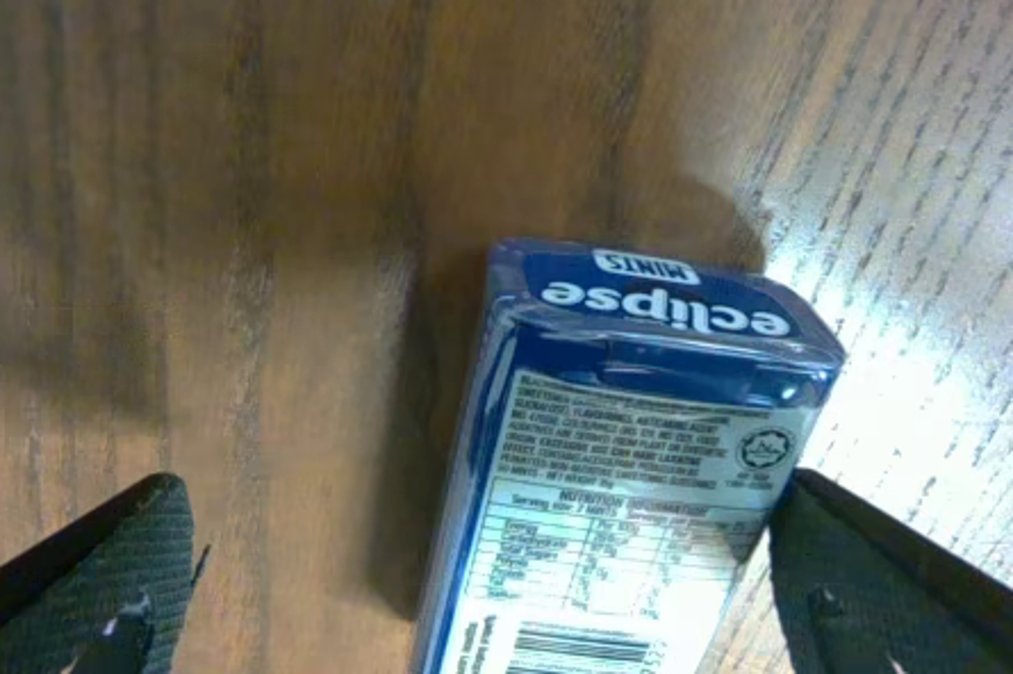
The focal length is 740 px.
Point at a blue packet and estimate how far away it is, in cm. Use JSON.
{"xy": [656, 363], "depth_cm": 7.6}
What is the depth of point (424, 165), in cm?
9.1
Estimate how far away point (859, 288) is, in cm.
9.9
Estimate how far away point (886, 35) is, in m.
0.084
